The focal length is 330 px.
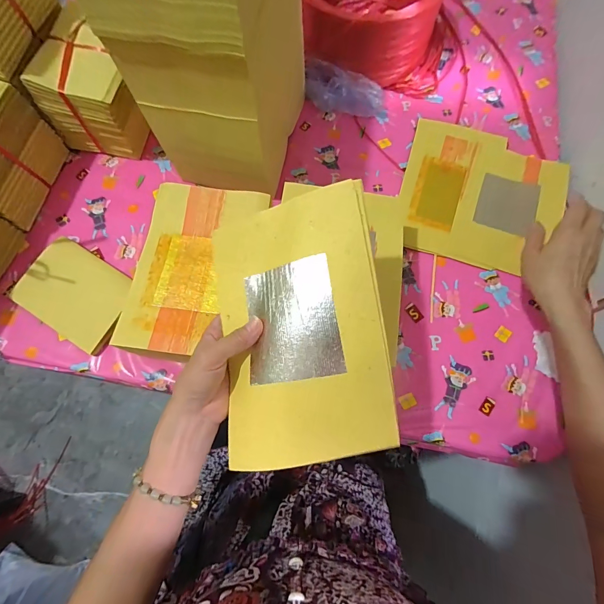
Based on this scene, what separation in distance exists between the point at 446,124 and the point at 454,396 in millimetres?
469

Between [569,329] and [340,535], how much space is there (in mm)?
373

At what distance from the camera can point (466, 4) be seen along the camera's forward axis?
684mm

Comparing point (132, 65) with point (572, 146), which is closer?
point (132, 65)

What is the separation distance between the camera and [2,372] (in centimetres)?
119.6

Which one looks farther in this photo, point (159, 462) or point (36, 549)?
point (36, 549)

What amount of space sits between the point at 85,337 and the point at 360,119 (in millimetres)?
574

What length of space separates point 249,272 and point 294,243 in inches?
2.12

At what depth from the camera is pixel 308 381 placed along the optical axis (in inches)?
11.31

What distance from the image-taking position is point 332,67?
58.1 centimetres

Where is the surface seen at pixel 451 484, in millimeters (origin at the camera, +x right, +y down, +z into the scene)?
(339, 413, 756)

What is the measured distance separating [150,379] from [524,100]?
0.80 meters

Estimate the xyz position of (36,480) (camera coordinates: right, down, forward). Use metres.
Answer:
(-0.854, 0.577, 1.077)

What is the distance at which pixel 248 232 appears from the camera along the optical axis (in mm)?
320

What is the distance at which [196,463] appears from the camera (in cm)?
31.6

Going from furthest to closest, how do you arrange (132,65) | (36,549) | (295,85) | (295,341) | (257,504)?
(36,549)
(295,85)
(257,504)
(132,65)
(295,341)

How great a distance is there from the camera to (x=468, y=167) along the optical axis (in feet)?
1.86

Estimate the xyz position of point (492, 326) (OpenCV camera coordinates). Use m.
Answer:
(0.278, 0.036, 0.489)

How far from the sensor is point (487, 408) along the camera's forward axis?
17.79 inches

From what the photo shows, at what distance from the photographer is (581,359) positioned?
1.111 ft

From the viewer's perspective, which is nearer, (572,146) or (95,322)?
(95,322)

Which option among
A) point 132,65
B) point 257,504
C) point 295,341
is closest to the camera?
point 295,341

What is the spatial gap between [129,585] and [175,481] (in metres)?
0.09
